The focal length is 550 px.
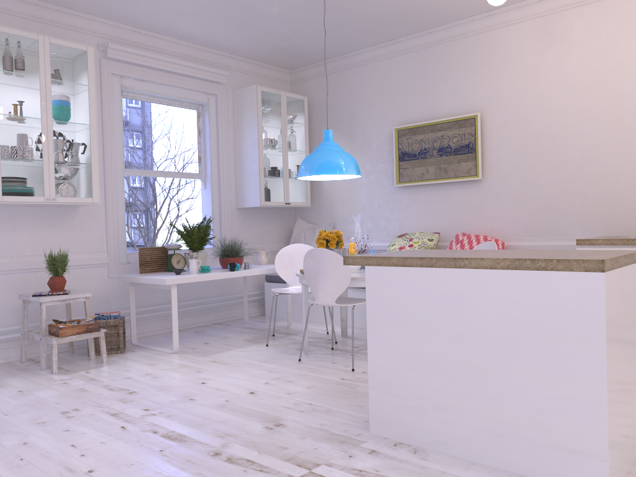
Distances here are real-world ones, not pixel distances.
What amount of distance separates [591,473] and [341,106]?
503cm

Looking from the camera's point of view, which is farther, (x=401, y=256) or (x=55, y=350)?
(x=55, y=350)

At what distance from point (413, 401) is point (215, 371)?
5.97 ft

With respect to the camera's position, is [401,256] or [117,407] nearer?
[401,256]

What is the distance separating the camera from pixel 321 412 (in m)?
2.94

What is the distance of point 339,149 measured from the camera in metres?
4.60

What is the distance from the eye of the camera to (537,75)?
4.88 meters

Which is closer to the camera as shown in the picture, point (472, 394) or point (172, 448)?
point (472, 394)

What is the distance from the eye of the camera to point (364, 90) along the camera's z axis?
6.14 m

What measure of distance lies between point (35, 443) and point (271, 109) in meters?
4.30

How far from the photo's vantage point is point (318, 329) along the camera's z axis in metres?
5.34

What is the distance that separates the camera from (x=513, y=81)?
16.5 feet

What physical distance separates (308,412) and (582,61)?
3.73 m

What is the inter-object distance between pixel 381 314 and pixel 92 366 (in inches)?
103

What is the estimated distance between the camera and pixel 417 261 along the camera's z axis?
241 cm

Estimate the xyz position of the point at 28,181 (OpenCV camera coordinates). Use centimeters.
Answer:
(-219, -43, 417)

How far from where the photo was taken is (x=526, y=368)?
2111 mm

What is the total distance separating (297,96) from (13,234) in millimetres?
3368

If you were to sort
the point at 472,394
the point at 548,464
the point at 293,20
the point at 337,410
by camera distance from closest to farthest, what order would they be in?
the point at 548,464 → the point at 472,394 → the point at 337,410 → the point at 293,20

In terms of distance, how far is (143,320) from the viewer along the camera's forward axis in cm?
531

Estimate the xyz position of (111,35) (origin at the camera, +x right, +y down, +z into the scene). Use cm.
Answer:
(-191, -188, 508)

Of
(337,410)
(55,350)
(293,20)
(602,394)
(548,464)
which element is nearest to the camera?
(602,394)

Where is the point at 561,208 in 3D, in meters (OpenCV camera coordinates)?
(2.12, -0.26, 4.79)
